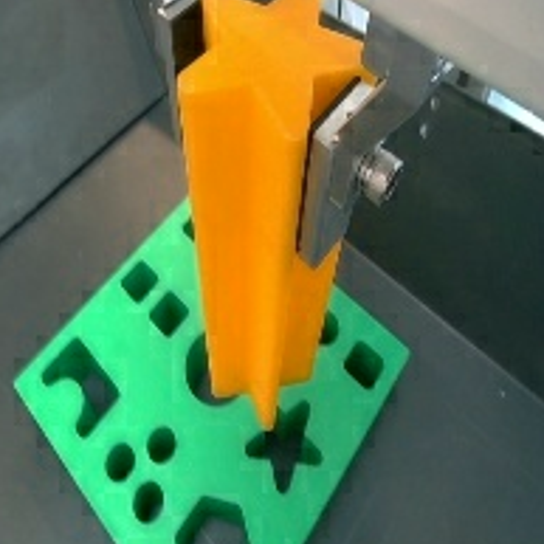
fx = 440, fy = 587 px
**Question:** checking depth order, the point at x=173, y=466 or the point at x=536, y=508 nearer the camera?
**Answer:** The point at x=173, y=466, it seems.

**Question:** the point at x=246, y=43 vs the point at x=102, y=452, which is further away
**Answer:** The point at x=102, y=452, I'd say.

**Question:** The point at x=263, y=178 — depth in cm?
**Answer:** Close to 13.1 cm.

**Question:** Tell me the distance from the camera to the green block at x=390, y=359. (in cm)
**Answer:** Depth: 36.5 cm.

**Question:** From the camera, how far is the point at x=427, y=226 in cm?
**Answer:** Around 39.6 cm.

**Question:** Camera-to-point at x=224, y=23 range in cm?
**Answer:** It's roughly 13.3 cm from the lens.

